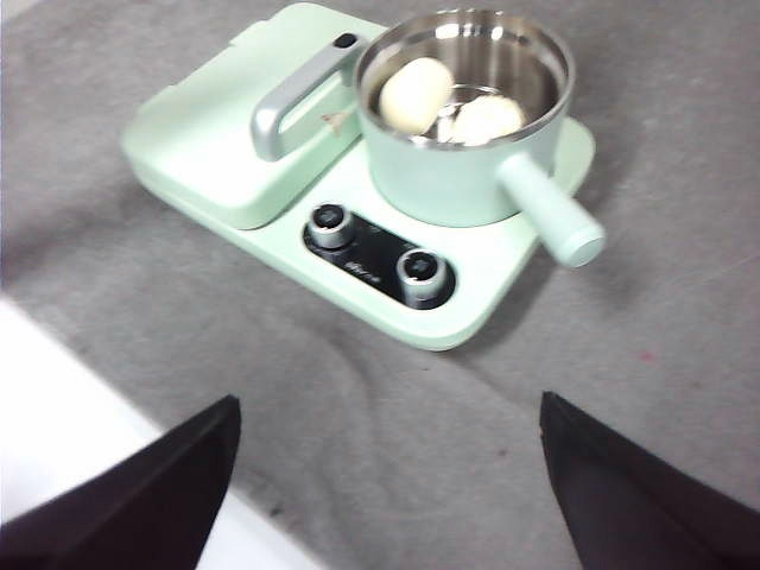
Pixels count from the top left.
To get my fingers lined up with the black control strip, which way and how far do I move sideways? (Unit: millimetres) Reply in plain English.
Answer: I need to move sideways to line up with the black control strip, and the move is 16 millimeters to the left.
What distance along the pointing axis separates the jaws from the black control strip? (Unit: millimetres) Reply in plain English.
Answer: The forward distance from the fingertips along the tool axis to the black control strip is 280 millimeters.
